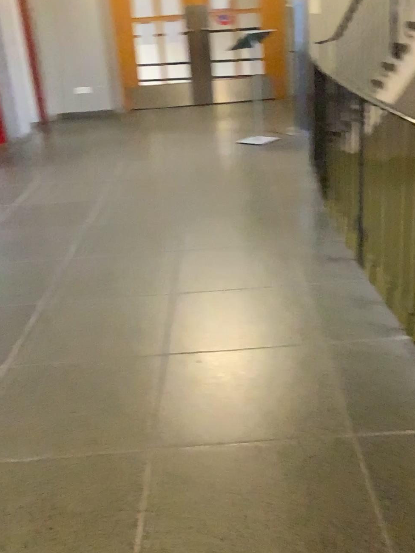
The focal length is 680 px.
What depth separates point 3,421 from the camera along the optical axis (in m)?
2.54

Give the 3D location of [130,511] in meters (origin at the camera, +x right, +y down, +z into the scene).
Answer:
(-0.23, 0.70, 2.02)

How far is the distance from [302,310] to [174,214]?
1.81 metres

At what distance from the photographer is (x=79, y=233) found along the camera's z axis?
457cm

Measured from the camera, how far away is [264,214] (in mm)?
4617

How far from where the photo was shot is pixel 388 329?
9.64 feet

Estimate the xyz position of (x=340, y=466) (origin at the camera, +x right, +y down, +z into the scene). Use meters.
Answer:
(0.42, 0.60, 2.12)

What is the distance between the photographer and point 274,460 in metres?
2.19

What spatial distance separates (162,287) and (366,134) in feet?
4.27

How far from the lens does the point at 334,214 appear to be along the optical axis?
14.0 ft

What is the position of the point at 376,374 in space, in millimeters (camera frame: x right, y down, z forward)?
(653, 378, 2598)

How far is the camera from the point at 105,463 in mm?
2257

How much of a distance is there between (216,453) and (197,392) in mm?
392

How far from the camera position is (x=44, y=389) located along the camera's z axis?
8.98ft

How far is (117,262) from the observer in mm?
4013
